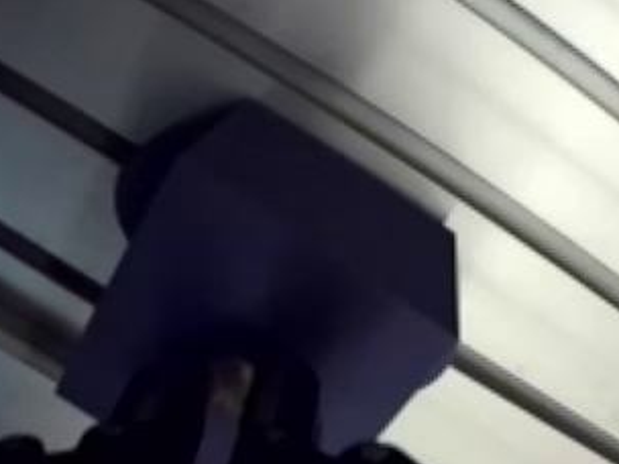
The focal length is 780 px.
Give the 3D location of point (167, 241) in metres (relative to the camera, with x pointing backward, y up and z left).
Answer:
(-0.172, -0.002, 0.031)

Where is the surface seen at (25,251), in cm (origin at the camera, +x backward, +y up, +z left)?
(-26.2, -0.5, 10.0)

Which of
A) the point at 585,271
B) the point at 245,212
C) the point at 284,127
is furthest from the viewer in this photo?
the point at 585,271

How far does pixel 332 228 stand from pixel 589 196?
3.91 inches

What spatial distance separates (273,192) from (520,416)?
14.1 centimetres

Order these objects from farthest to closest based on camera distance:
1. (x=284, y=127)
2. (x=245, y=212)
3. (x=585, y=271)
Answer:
(x=585, y=271) → (x=284, y=127) → (x=245, y=212)

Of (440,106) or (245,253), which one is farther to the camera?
(440,106)

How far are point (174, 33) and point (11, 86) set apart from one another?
6.1 cm

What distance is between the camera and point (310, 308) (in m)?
0.173

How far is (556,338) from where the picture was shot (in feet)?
0.833

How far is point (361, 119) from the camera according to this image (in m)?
0.239

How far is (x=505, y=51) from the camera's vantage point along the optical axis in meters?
0.222

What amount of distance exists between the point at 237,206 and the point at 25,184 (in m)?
0.114

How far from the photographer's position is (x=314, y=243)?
16.8 centimetres

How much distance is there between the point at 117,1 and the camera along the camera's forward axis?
8.88 inches

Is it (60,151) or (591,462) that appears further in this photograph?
(591,462)

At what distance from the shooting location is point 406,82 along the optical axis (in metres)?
0.228

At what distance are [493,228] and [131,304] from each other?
0.119 m

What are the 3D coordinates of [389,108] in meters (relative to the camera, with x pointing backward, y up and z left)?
(-0.231, 0.037, -0.024)

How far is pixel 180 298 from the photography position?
0.579 feet

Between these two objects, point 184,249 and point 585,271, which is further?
point 585,271

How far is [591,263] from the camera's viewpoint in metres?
0.251

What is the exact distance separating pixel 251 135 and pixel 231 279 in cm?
4.5
